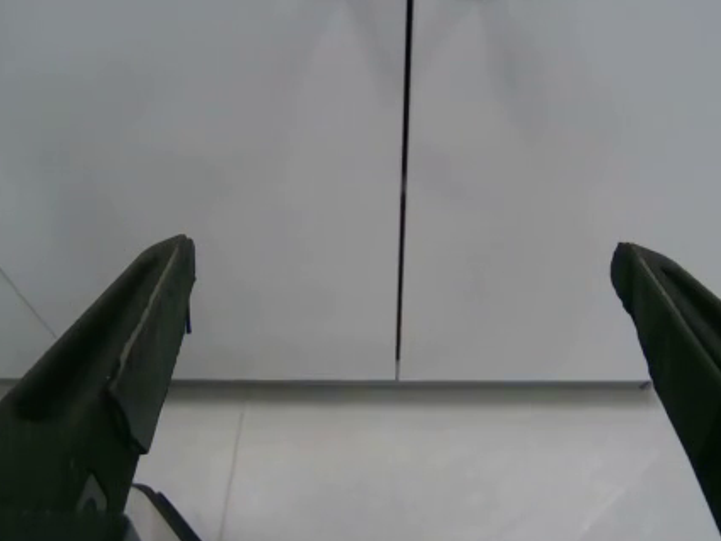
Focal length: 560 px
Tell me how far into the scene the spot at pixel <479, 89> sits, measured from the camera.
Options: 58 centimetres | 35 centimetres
35 centimetres
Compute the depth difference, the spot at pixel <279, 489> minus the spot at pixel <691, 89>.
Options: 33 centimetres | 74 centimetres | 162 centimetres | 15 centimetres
33 centimetres
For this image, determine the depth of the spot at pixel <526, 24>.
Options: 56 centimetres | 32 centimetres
32 centimetres
